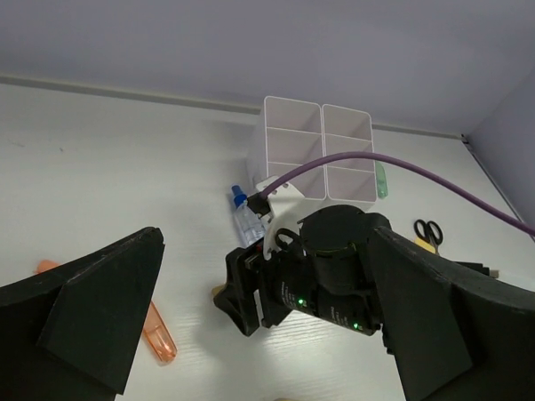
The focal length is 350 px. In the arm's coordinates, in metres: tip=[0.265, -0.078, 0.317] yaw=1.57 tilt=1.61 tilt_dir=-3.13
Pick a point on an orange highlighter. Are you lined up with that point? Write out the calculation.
Orange highlighter: pixel (157, 336)
Spot straight below the gripper: (182, 392)
Offset right in the image ≈ -0.038 m
Offset up in the image ≈ 0.051 m
Image right, in the arm's axes = (cos(yaw), sin(yaw)) = (cos(1.57), sin(1.57)) = (0.001, 1.000)
Image up, in the arm's axes = (-sin(yaw), cos(yaw)) = (-1.000, 0.001)
Move = offset right × image right + offset up × image up = -0.038 × (0.001, 1.000) + 0.051 × (-1.000, 0.001) = (-0.051, -0.038) m
Target = tip + move = (0.265, -0.078) + (-0.051, -0.038) = (0.214, -0.116) m
Distance to move = √((-0.051)² + (-0.038)²) = 0.064 m
Lined up (within 0.02 m)? 0.064 ≥ 0.02, so no
